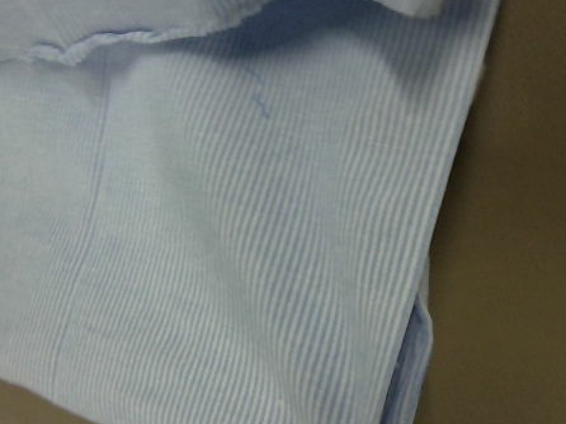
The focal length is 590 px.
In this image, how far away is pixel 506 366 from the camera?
196 millimetres

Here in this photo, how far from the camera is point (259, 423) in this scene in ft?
0.657

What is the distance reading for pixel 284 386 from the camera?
0.629 ft

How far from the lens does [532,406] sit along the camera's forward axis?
0.638 feet

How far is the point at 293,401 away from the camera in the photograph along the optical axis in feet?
0.620

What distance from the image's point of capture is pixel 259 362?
0.660 feet

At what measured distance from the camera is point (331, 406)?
0.594 feet

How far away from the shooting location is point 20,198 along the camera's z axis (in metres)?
0.247

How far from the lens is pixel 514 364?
0.195 meters
